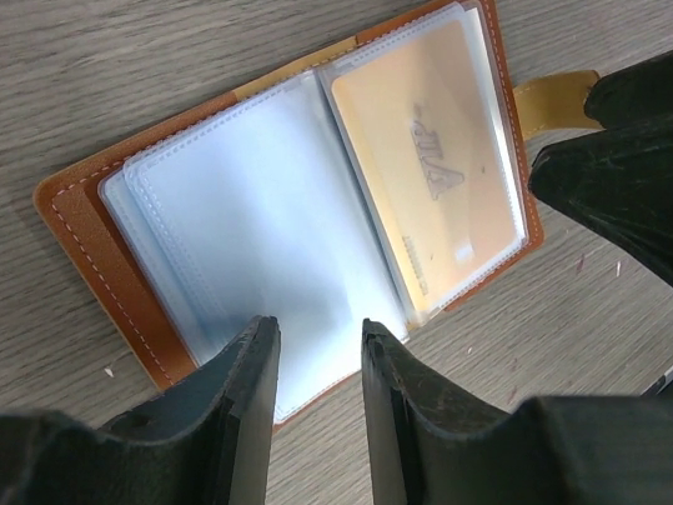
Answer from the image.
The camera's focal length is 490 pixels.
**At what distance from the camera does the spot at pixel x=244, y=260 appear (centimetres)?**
Roughly 14.1 cm.

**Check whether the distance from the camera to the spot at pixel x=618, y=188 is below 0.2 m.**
yes

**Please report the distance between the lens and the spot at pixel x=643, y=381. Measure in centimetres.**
30.1 cm from the camera.

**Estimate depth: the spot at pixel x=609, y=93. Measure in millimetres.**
It's roughly 153 mm from the lens.

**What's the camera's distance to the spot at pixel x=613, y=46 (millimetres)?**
The camera is 227 mm from the spot at pixel x=613, y=46.

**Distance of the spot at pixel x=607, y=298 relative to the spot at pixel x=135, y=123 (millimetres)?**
About 245 mm.

